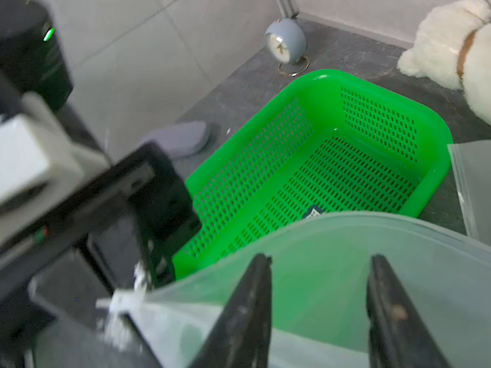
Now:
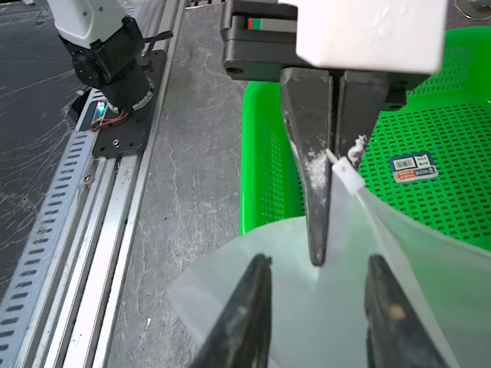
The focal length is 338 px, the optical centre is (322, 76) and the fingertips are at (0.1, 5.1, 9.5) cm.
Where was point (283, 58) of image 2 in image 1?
[19, 279]
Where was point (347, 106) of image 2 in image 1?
[108, 258]
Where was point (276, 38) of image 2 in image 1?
[4, 271]
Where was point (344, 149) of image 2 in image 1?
[129, 286]
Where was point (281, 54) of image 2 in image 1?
[16, 277]
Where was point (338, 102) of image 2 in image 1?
[97, 263]
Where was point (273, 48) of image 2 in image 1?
[4, 281]
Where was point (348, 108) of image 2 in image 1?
[109, 259]
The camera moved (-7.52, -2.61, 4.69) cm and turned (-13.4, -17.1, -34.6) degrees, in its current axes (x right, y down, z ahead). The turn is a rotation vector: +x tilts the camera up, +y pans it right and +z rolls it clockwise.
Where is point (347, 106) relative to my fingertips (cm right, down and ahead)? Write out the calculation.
Match in image 1: (108, 258)
Lens distortion: small
Without the rotation = (108, 258) rotated by (13.4, 17.1, 34.6) degrees = (202, 57)
Shift in x = 202 - 347 = -145 px
Pixels from centre = 202 - 322 = -120 px
Depth = (focal length · move right - pixels from centre · move ahead) / shift = (338 · (-7.52) - (-120) · 4.69) / (-145) = (-2541.76 - (-562.8)) / (-145) = -1978.96 / (-145) = 13.6 cm
Right of the camera = (x - centre x) · depth / focal length = (347 - 322) · 13.6 / 338 = 1.0 cm
Down from the camera = (y - centre y) · depth / focal length = (106 - 76) · 13.6 / 338 = 1.2 cm
From the fingertips = (right, down, depth) - fingertips = (1.0, 1.2, 13.6) - (0.1, 5.1, 9.5) = (0.9, -3.9, 4.1) cm
Is that point where the fingertips would close? no
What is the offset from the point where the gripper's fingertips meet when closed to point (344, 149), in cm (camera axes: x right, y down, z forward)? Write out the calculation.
Match in image 1: (129, 286)
Lens distortion: small
Without the rotation = (129, 286) rotated by (13.4, 17.1, 34.6) degrees = (205, 85)
Shift in x = 205 - 344 = -139 px
Pixels from centre = 205 - 322 = -117 px
Depth = (focal length · move right - pixels from centre · move ahead) / shift = (338 · (-7.52) - (-117) · 4.69) / (-139) = (-2541.76 - (-548.73)) / (-139) = -1993.03 / (-139) = 14.3 cm
Right of the camera ≈ 0.9 cm
Down from the camera ≈ 2.9 cm
From the fingertips = (right, down, depth) - fingertips = (0.9, 2.9, 14.3) - (0.1, 5.1, 9.5) = (0.8, -2.2, 4.8) cm
Is that point where the fingertips would close? no
